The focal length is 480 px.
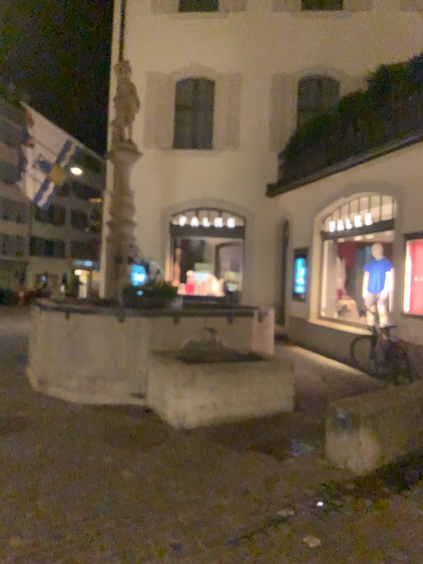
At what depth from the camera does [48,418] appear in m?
4.66

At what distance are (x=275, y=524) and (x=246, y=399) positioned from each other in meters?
2.02

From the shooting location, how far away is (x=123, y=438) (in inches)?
170

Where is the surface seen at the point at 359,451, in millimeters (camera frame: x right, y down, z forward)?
(1170, 1385, 3758)

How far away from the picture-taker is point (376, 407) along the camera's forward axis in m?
3.94

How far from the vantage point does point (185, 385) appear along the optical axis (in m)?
4.80

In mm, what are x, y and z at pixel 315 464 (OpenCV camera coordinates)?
(853, 1544, 3895)

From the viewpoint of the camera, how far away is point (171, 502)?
10.6ft

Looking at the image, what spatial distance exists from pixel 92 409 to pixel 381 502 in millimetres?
2905

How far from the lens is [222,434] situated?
455cm

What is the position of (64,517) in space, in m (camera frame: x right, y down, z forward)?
(-0.93, 1.54, 3.03)

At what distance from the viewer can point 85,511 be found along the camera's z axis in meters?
3.11

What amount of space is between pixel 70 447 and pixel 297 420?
2.24 metres

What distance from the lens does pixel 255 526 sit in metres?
2.96

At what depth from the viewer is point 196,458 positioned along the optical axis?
400 centimetres
